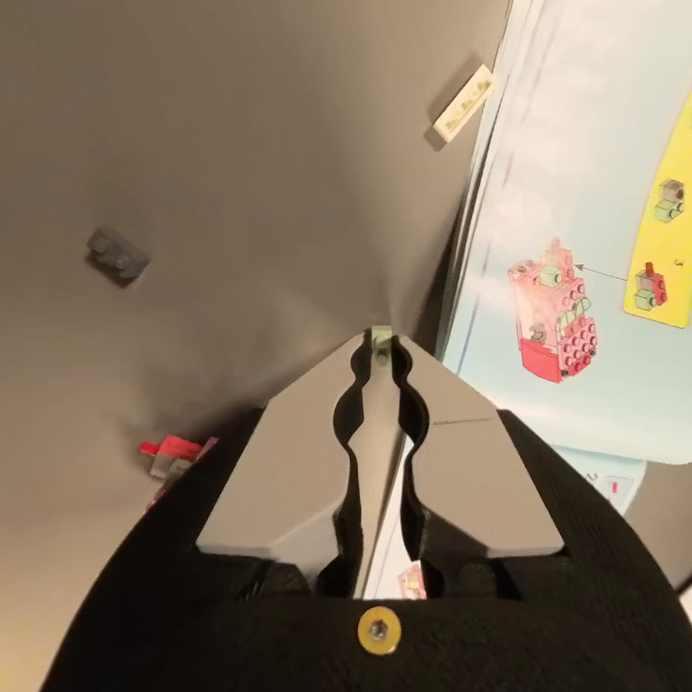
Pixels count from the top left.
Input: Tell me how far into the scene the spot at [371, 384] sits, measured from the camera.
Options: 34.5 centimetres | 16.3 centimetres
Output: 16.3 centimetres
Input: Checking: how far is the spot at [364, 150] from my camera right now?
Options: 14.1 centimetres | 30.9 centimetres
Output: 14.1 centimetres
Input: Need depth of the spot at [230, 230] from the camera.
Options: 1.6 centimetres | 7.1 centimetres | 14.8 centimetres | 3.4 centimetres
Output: 14.8 centimetres
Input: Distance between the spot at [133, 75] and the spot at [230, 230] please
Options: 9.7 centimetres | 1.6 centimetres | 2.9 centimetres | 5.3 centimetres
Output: 5.3 centimetres
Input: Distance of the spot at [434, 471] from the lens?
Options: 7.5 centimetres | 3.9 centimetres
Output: 7.5 centimetres
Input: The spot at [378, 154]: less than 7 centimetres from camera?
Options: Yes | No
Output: No
